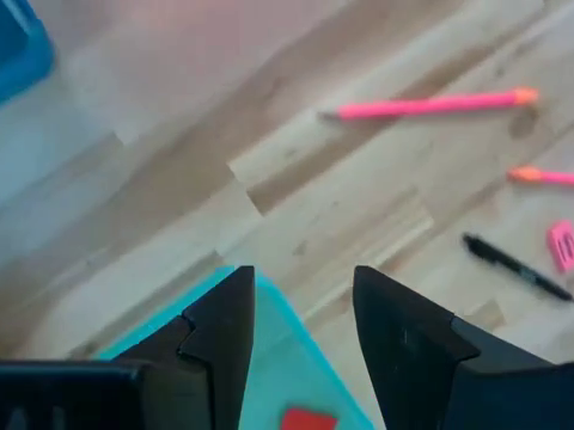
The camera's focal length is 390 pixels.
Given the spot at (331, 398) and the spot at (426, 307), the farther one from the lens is the spot at (331, 398).
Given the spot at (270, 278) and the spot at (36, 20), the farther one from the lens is the spot at (270, 278).
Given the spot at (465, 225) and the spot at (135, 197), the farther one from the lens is the spot at (465, 225).
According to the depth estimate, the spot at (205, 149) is 257 millimeters from the camera.
